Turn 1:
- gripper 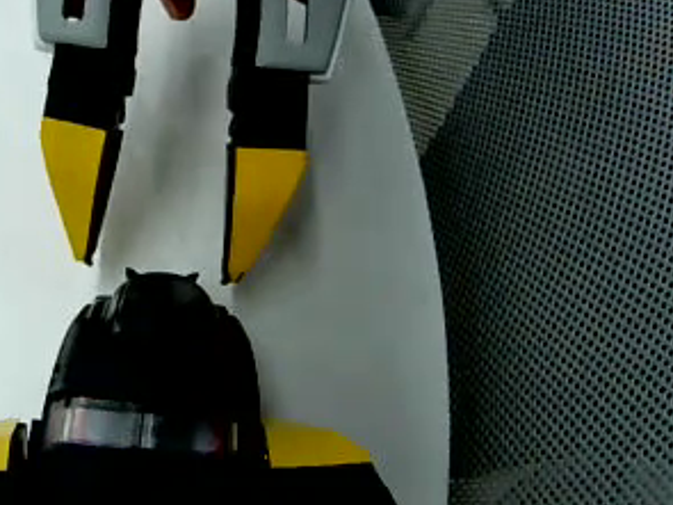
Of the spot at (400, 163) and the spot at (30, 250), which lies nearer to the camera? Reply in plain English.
The closer one is the spot at (30, 250).
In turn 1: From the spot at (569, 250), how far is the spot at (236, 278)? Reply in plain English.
Close to 142 millimeters.
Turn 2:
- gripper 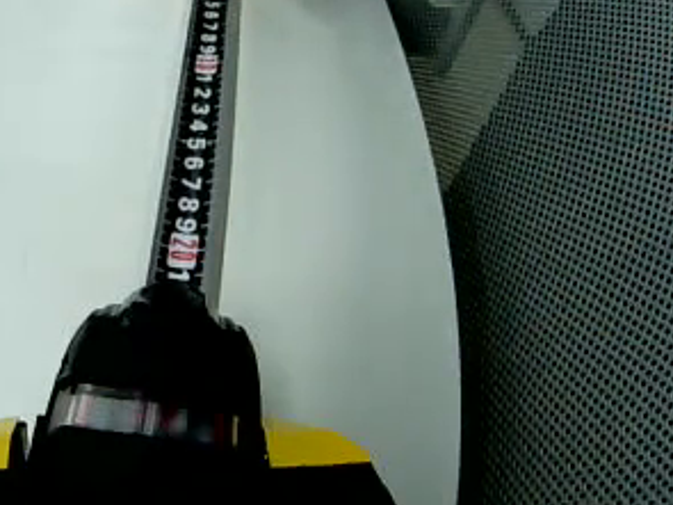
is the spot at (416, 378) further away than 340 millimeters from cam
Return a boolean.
False
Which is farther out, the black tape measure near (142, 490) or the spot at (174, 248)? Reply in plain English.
The spot at (174, 248) is farther.
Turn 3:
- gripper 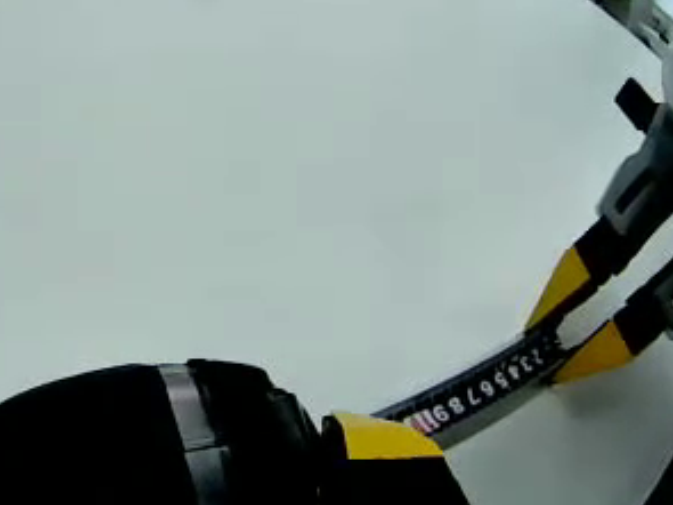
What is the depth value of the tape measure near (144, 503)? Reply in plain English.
Close to 68 millimeters.
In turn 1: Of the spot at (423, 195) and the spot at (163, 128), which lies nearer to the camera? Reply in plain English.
The closer one is the spot at (163, 128).
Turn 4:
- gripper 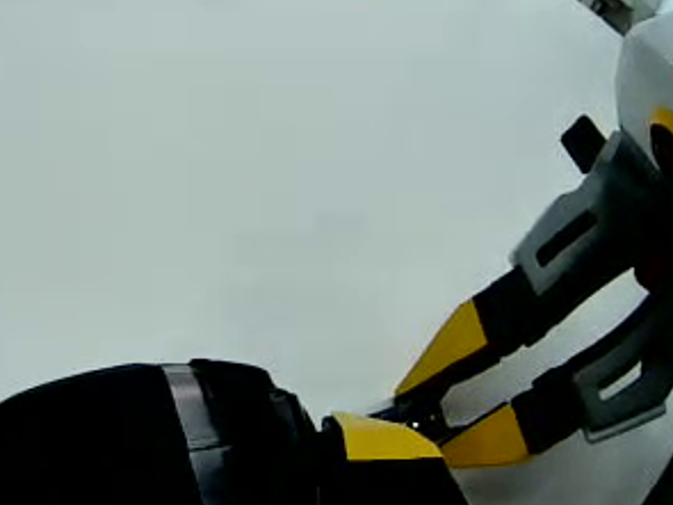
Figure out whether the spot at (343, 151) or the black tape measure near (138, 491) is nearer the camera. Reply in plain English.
The black tape measure near (138, 491), I think.
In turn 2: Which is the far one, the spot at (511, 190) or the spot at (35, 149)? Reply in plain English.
The spot at (511, 190) is further away.
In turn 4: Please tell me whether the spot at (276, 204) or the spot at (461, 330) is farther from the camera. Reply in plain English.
The spot at (276, 204) is deeper.
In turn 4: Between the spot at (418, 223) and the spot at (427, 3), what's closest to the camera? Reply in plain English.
The spot at (418, 223) is in front.
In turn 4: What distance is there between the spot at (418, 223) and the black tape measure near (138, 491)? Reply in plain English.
Close to 226 millimeters.
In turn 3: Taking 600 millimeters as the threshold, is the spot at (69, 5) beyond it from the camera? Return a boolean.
False
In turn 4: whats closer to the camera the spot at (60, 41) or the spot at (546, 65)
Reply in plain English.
The spot at (60, 41).
